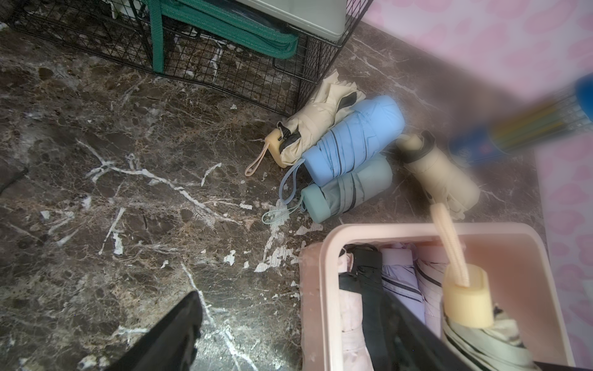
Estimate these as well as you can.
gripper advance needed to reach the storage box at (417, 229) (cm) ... 10.1
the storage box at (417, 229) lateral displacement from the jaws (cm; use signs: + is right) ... 12.6
